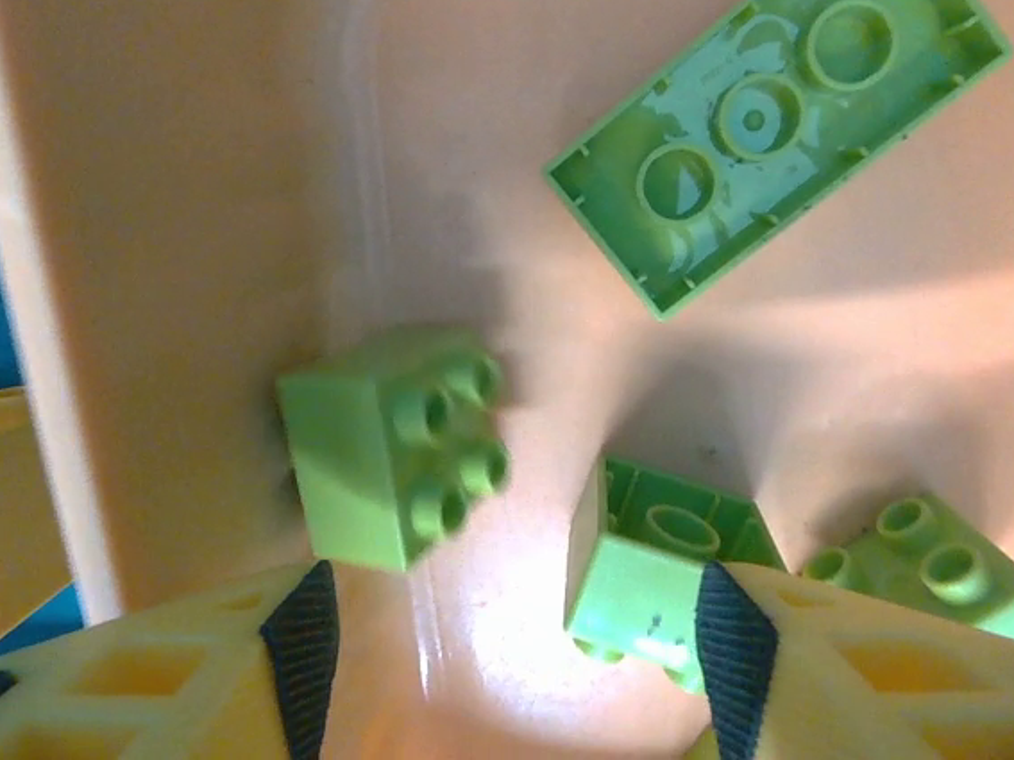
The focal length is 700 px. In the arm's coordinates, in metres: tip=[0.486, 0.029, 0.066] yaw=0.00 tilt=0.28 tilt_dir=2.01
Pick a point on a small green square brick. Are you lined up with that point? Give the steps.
Small green square brick: pixel (392, 465)
Spot straight below the gripper: (545, 465)
Gap right in the image ≈ -0.020 m
Gap up in the image ≈ 0.013 m
Image right, in the arm's axes = (cos(yaw), sin(yaw)) = (cos(0.00), sin(0.00)) = (1.000, 0.000)
Image up, in the arm's axes = (-sin(yaw), cos(yaw)) = (0.000, 1.000)
Move = gap right × image right + gap up × image up = -0.020 × (1.000, 0.000) + 0.013 × (0.000, 1.000) = (-0.020, 0.013) m
Target = tip + move = (0.486, 0.029) + (-0.020, 0.013) = (0.466, 0.042) m
Distance to move = √((-0.020)² + 0.013²) = 0.024 m
Lined up (within 0.02 m)? 0.024 ≥ 0.02, so no
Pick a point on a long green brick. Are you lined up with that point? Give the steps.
Long green brick: pixel (775, 126)
Spot straight below the gripper: (545, 465)
Gap right in the image ≈ 0.038 m
Gap up in the image ≈ 0.063 m
Image right, in the arm's axes = (cos(yaw), sin(yaw)) = (cos(0.00), sin(0.00)) = (1.000, 0.000)
Image up, in the arm's axes = (-sin(yaw), cos(yaw)) = (0.000, 1.000)
Move = gap right × image right + gap up × image up = 0.038 × (1.000, 0.000) + 0.063 × (0.000, 1.000) = (0.038, 0.063) m
Target = tip + move = (0.486, 0.029) + (0.038, 0.063) = (0.524, 0.092) m
Distance to move = √(0.038² + 0.063²) = 0.074 m
Lined up (within 0.02 m)? 0.074 ≥ 0.02, so no
